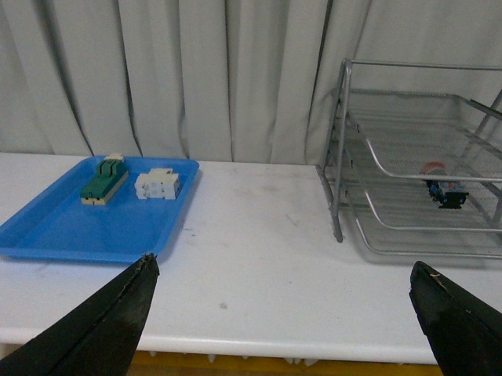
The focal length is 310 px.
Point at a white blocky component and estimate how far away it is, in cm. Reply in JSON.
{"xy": [158, 185], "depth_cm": 58.2}
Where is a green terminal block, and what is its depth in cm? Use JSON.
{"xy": [104, 182], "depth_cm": 59.7}
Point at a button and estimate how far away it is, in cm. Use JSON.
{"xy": [445, 190], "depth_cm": 50.5}
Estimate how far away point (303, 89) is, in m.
0.641
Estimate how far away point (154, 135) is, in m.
0.718
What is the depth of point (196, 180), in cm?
68.1
